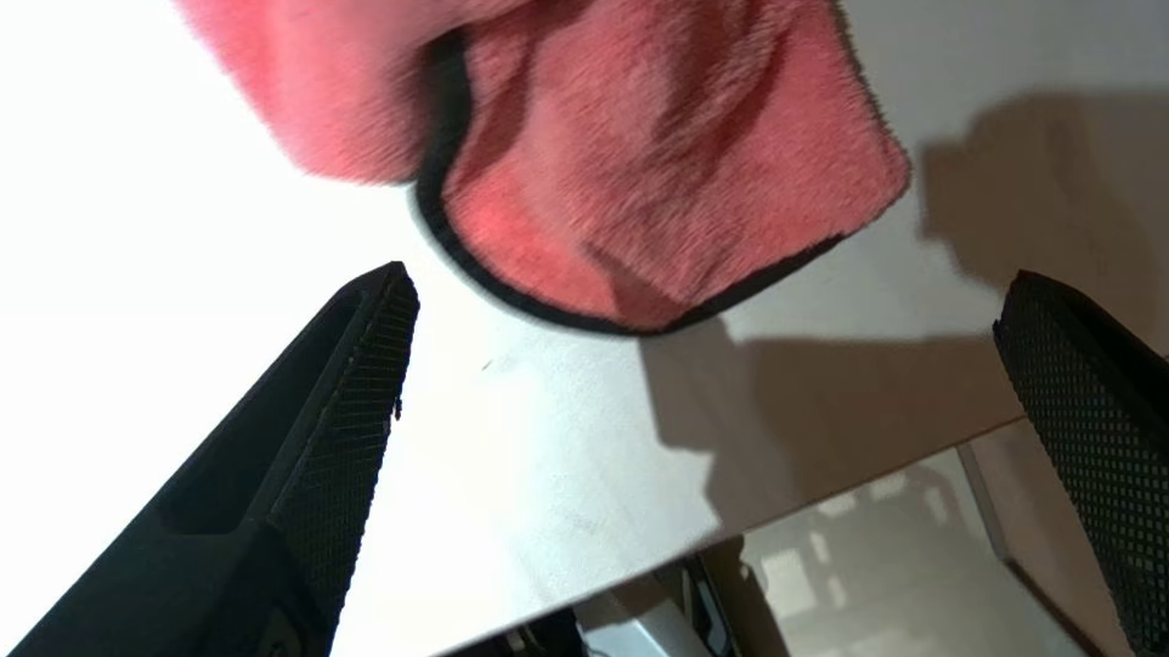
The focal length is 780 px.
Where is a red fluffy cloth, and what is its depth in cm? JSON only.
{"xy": [675, 152], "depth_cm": 19.5}
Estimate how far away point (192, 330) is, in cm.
24.5
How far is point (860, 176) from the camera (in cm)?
20.7
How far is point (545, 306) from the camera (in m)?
0.226
